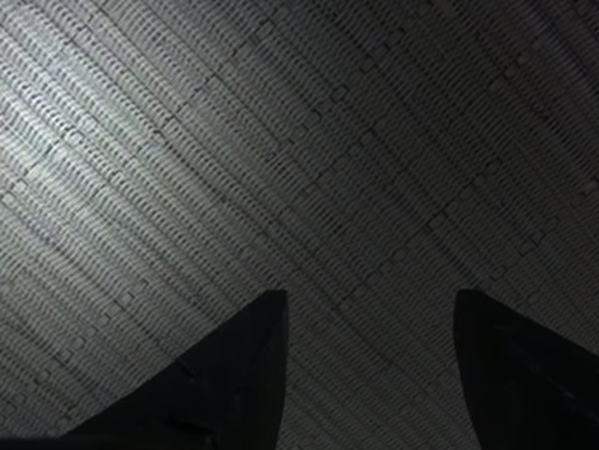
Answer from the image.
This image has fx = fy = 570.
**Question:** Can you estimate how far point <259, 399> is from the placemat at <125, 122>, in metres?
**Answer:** 0.073

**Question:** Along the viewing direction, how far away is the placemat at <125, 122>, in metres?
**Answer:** 0.124

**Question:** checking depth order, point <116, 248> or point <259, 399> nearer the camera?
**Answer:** point <259, 399>

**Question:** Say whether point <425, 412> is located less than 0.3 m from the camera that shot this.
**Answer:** Yes.

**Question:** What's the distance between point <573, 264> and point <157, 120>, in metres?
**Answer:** 0.100

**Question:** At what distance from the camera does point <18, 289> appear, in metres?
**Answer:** 0.132

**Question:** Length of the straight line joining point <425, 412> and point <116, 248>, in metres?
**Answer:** 0.083

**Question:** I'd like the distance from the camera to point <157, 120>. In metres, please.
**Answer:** 0.124

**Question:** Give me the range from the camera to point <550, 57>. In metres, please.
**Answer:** 0.120

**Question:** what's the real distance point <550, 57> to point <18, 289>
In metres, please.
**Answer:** 0.128

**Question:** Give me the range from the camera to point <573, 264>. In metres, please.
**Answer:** 0.130

